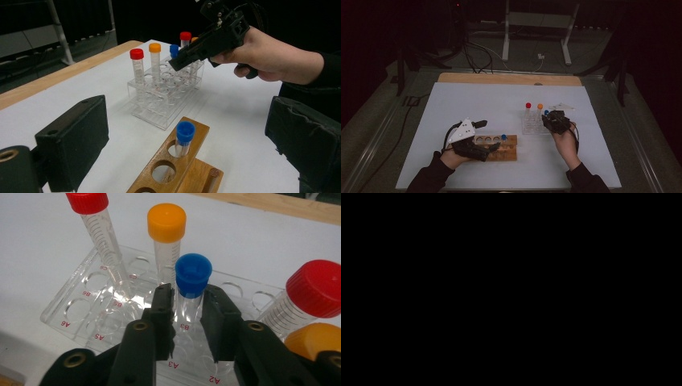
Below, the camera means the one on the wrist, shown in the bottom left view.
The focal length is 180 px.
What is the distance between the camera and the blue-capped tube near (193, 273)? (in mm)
68 mm

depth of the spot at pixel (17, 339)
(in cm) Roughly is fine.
18 cm

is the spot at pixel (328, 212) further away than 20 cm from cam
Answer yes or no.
Yes

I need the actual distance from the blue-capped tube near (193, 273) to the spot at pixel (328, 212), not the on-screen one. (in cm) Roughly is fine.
40 cm

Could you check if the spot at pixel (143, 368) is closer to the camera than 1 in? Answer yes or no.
No

